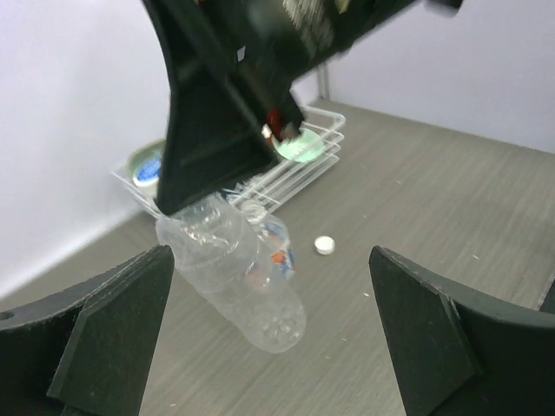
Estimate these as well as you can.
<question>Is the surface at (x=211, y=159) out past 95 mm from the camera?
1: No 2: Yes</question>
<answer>2</answer>
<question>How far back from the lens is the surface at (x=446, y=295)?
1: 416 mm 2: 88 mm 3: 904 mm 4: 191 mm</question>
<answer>2</answer>
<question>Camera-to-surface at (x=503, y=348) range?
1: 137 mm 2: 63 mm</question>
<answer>2</answer>
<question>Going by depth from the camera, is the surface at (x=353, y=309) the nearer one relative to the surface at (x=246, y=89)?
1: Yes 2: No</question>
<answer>2</answer>
